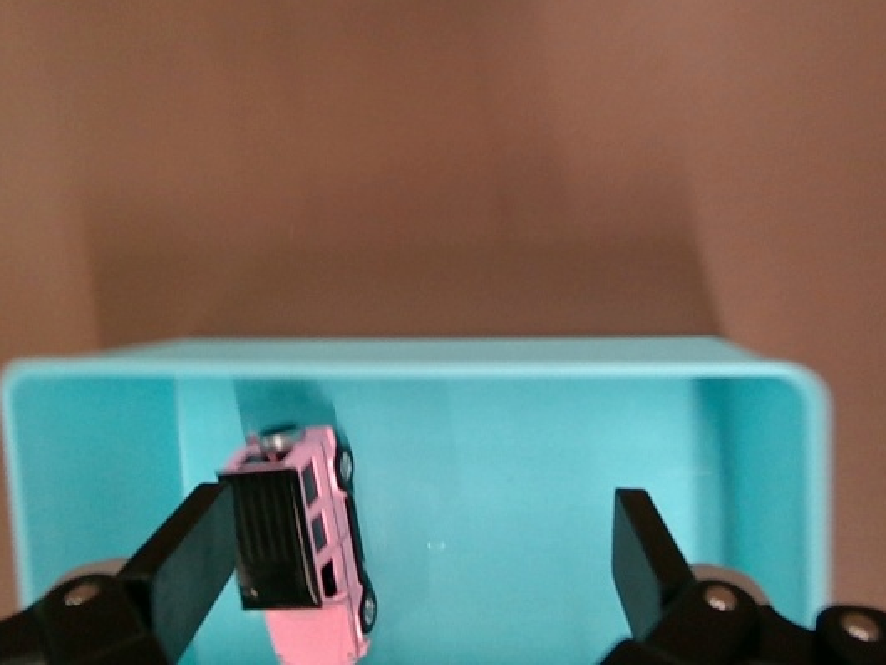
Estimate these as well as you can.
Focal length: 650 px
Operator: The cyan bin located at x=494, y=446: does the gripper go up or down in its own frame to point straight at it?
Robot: down
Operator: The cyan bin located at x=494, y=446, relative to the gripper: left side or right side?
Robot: right
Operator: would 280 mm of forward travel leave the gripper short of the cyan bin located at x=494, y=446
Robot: no
